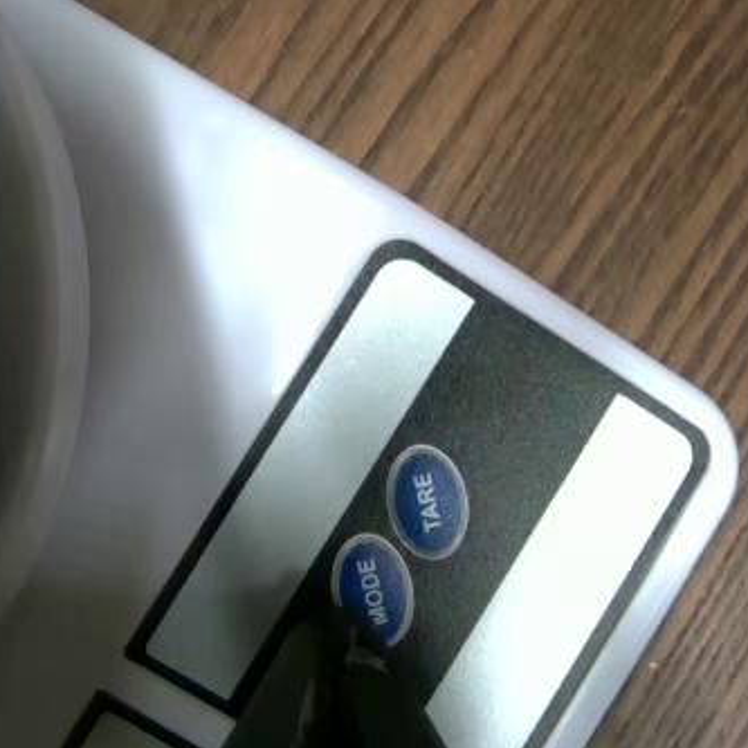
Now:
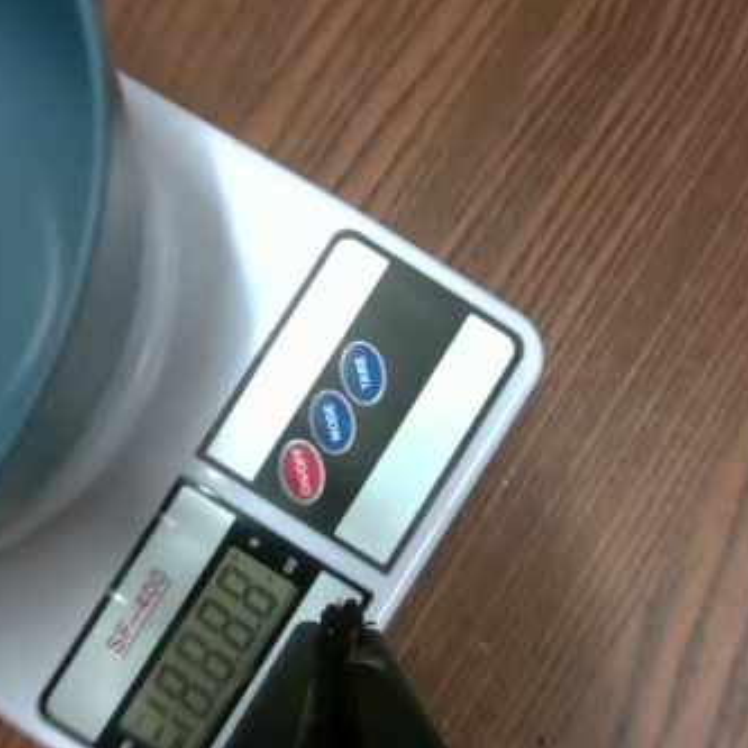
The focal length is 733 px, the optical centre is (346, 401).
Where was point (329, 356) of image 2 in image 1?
[368, 469]
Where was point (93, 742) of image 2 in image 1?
out of view
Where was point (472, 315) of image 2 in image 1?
[621, 395]
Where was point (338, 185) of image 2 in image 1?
[370, 155]
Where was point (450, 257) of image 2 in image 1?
[561, 280]
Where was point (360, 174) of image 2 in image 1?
[407, 136]
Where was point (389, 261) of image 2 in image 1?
[474, 299]
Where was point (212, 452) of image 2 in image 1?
[156, 648]
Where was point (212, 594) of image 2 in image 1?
out of view
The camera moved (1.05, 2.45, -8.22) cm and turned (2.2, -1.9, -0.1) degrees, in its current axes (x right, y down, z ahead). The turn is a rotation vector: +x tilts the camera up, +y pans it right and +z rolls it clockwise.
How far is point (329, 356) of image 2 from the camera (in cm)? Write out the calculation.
Match in image 1: (368, 469)
Lens distortion: small
With the camera's turn undone = (368, 469) rotated by (-2.2, 1.9, 0.1) degrees = (392, 498)
Disparity in y = 498 - 356 = 142 px
Pixels from centre = 498 - 401 = 97 px
Depth = (focal length * move down - pixels from centre * move ahead) / disparity = (733 * 2.45 - 97 * (-8.22)) / 142 = (1795.85 - (-797.34)) / 142 = 2593.19 / 142 = 18.3 cm
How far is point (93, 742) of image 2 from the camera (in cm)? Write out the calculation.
Match in image 1: out of view, so can't triangulate
Depth by eye ~ 17.6 cm
